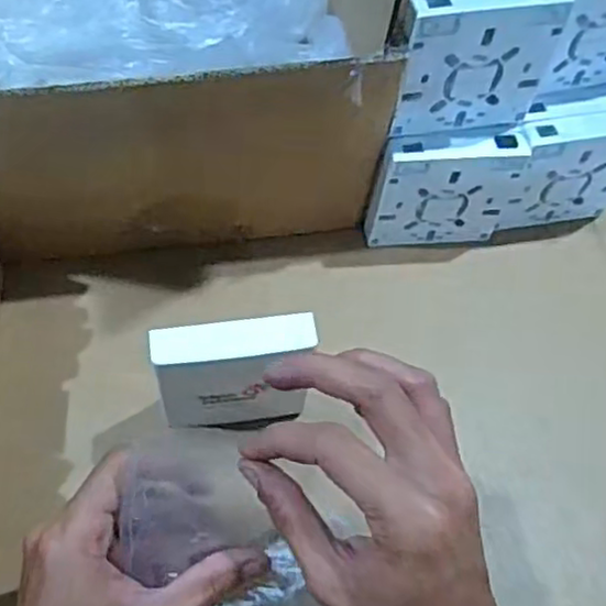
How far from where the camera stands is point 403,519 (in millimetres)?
284

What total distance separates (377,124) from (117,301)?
0.20 m

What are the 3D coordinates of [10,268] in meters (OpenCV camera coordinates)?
(-0.195, -0.023, 0.463)

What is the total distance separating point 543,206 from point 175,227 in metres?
0.26

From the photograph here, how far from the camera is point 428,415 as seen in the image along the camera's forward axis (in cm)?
31.5

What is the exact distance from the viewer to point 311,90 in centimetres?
41.5

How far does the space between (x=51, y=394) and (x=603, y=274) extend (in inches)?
14.76

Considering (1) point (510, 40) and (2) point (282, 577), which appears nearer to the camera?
(2) point (282, 577)

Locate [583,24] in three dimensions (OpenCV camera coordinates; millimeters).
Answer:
(164, -166, 460)

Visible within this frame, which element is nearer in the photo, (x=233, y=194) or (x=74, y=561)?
(x=74, y=561)

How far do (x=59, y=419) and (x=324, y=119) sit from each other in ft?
0.79

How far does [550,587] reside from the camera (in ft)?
1.37

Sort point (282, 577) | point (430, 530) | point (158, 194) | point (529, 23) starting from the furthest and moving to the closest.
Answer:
point (158, 194), point (529, 23), point (282, 577), point (430, 530)

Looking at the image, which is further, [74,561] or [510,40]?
[510,40]

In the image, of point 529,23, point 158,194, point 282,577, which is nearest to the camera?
point 282,577

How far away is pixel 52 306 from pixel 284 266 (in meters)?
0.16

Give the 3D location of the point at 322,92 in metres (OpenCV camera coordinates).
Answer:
(0.010, -0.119, 0.417)

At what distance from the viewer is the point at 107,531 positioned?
318 mm

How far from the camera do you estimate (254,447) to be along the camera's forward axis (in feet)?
1.03

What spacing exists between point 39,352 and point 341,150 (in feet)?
0.75

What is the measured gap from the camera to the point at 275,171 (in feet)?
1.52

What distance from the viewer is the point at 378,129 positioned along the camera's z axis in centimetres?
45.1

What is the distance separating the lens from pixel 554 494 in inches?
17.79
